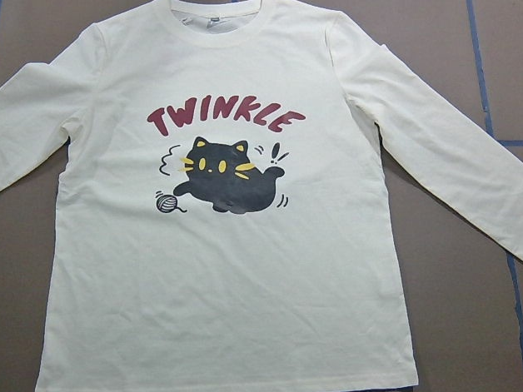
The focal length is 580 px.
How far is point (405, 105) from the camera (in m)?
0.926
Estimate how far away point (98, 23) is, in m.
0.966
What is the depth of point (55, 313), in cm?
80.1
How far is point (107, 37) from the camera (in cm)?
95.6
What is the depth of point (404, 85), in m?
0.932
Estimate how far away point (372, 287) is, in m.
0.820
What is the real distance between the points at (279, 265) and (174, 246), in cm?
15.3
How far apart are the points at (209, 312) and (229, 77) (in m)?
0.379
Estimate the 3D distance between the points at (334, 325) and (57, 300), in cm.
38.4
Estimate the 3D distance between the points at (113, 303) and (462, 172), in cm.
55.2
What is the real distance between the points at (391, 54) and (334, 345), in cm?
48.7
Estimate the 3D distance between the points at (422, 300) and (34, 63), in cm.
70.0
